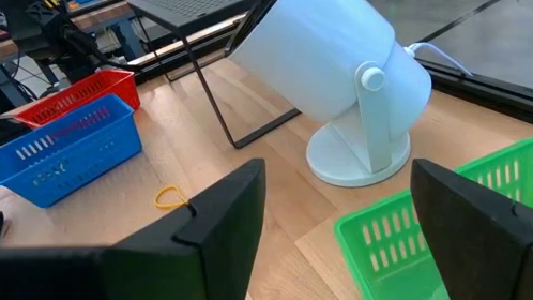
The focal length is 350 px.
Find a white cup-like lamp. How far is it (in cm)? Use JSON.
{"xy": [313, 42], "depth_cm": 23.5}
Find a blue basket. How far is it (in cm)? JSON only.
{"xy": [56, 159], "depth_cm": 38.3}
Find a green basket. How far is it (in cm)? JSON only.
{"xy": [531, 171], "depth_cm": 23.5}
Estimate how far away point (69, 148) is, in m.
0.389
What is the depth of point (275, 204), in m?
0.320
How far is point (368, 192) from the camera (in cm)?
30.5
